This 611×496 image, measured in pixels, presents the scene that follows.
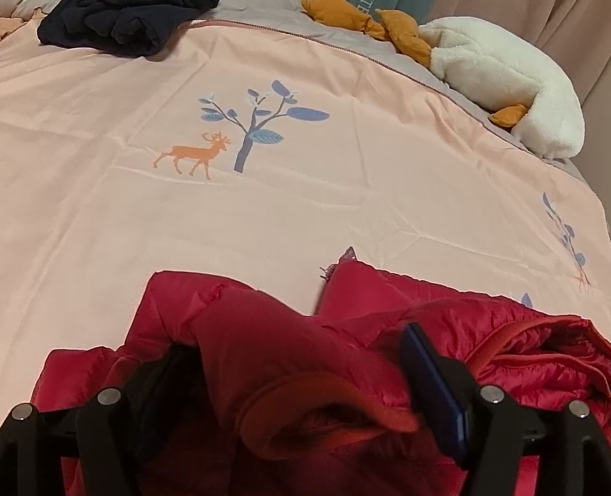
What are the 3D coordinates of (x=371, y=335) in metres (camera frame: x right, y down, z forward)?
(0.026, 0.034, 0.124)

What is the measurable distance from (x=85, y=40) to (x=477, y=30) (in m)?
0.774

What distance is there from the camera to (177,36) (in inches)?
16.62

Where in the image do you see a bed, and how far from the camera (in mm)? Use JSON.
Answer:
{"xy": [252, 217], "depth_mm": 272}

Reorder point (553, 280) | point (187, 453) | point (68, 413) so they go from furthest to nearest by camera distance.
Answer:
1. point (553, 280)
2. point (187, 453)
3. point (68, 413)

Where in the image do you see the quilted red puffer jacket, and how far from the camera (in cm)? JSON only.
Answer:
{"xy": [359, 431], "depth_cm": 8.2}

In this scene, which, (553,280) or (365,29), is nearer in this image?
(553,280)

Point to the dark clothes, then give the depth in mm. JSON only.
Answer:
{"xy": [133, 2], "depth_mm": 339}

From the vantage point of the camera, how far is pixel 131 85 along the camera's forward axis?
343mm

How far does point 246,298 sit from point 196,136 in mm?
267

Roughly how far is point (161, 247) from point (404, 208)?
25.4 cm

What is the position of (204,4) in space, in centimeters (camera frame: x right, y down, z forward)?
(-16.4, -39.8, 41.4)

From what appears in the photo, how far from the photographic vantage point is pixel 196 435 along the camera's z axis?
0.094 metres

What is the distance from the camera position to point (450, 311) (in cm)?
12.6

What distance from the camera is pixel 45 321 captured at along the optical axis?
156mm

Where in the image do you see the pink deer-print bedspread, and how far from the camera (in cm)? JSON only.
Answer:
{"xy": [359, 195], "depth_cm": 34.2}

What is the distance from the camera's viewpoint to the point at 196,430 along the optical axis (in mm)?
95

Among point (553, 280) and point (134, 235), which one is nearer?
point (134, 235)

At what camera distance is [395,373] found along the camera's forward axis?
0.100 metres

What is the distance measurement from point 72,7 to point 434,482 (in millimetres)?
679

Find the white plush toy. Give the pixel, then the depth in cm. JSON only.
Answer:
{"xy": [504, 77], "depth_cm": 55.5}

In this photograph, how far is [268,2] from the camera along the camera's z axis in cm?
62.5
